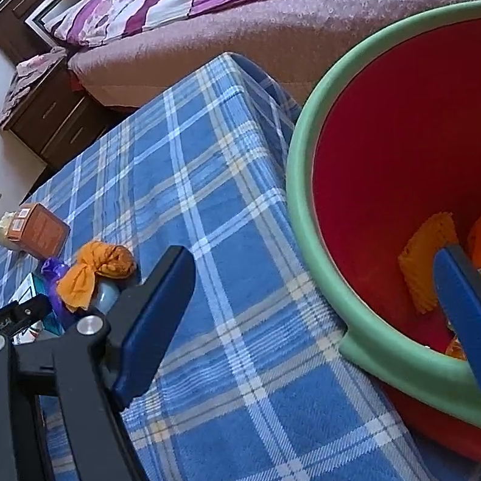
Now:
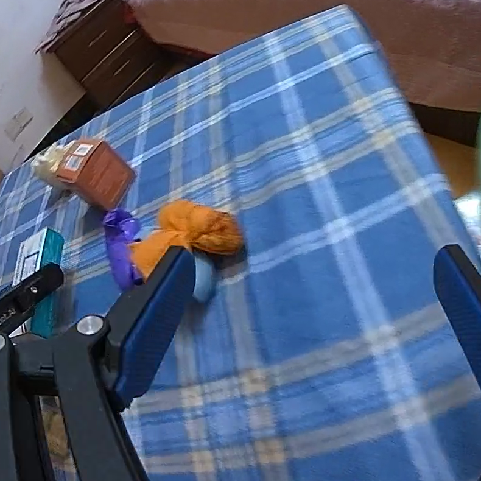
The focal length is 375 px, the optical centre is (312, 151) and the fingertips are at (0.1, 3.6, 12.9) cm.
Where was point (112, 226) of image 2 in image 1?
[48, 271]
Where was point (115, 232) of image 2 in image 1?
[51, 276]
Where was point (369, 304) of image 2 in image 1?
[221, 305]
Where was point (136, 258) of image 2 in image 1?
[60, 291]
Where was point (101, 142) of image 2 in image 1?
[37, 205]
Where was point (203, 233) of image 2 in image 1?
[103, 263]
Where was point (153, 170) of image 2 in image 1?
[81, 223]
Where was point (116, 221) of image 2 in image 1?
[51, 267]
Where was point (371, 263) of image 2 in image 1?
[221, 272]
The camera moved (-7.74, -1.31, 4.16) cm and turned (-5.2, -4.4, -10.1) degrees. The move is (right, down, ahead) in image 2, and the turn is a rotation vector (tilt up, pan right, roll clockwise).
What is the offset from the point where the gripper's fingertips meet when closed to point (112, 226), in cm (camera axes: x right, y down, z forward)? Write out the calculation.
In image 1: (48, 271)
Lens distortion: too large to triangulate
Estimated depth ≈ 22.9 cm
Right of the camera ≈ -13.9 cm
Down from the camera ≈ 5.1 cm
From the fingertips = (right, down, depth) - fingertips = (-13.9, 5.1, 22.9) - (0.1, 3.6, 12.9) = (-14.0, 1.5, 10.0) cm
Between the fingers? no
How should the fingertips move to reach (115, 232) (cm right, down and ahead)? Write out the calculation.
In image 1: (51, 276)
Lens distortion: too large to triangulate
Estimated depth ≈ 22.9 cm
Right of the camera ≈ -13.7 cm
Down from the camera ≈ 5.6 cm
From the fingertips = (right, down, depth) - fingertips = (-13.7, 5.6, 22.9) - (0.1, 3.6, 12.9) = (-13.8, 2.0, 10.0) cm
Between the fingers? no
